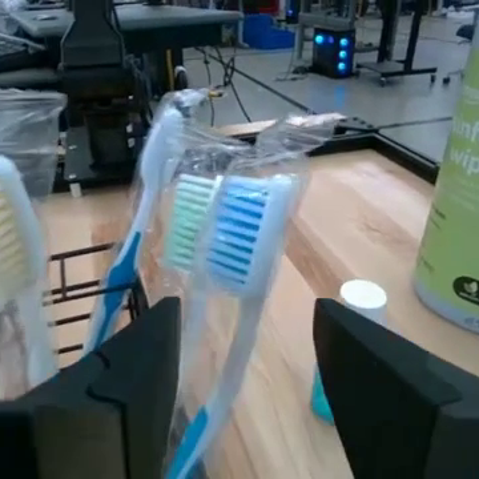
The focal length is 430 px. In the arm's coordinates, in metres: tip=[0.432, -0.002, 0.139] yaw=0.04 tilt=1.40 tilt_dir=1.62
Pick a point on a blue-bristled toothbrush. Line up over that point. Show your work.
Blue-bristled toothbrush: pixel (254, 200)
Where the gripper would land: (247, 314)
Gap right in the picture ≈ 0.002 m
Gap up in the picture ≈ 0.002 m
Picture right, in the arm's axes = (cos(yaw), sin(yaw)) = (cos(0.04), sin(0.04)) = (0.999, 0.040)
Picture up, in the arm's axes = (-sin(yaw), cos(yaw)) = (-0.040, 0.999)
Move = gap right · picture right + gap up · picture up = 0.002 · (0.999, 0.040) + 0.002 · (-0.040, 0.999) = (0.002, 0.002) m
Target = tip + move = (0.432, -0.002) + (0.002, 0.002) = (0.434, 0.000) m
Length of the move = √(0.002² + 0.002²) = 0.003 m
Lined up before moving (within 0.02 m)? 0.003 < 0.02, so yes
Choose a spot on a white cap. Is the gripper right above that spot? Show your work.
White cap: pixel (361, 293)
Where the gripper would land: (247, 314)
Gap right in the picture ≈ 0.063 m
Gap up in the picture ≈ 0.087 m
Picture right, in the arm's axes = (cos(yaw), sin(yaw)) = (cos(0.04), sin(0.04)) = (0.999, 0.040)
Picture up, in the arm's axes = (-sin(yaw), cos(yaw)) = (-0.040, 0.999)
Move = gap right · picture right + gap up · picture up = 0.063 · (0.999, 0.040) + 0.087 · (-0.040, 0.999) = (0.059, 0.089) m
Target = tip + move = (0.432, -0.002) + (0.059, 0.089) = (0.491, 0.087) m
Length of the move = √(0.059² + 0.089²) = 0.107 m
Lined up (within 0.02 m)? 0.107 ≥ 0.02, so no
